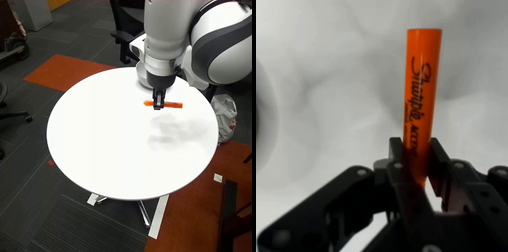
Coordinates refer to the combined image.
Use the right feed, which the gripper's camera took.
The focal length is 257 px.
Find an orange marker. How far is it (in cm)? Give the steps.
Position in the image: (422, 88)
Opposite edges: (404, 106), (433, 108)
Span in the image = sqrt((433 - 404)^2 + (108 - 106)^2) = 29 px
Physical span ≈ 1.6 cm
Distance = focal length * physical span / span in the image = 257 * 1.6 / 29 = 14.2 cm
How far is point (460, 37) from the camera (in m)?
0.21
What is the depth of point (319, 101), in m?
0.26
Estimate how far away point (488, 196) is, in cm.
9.6
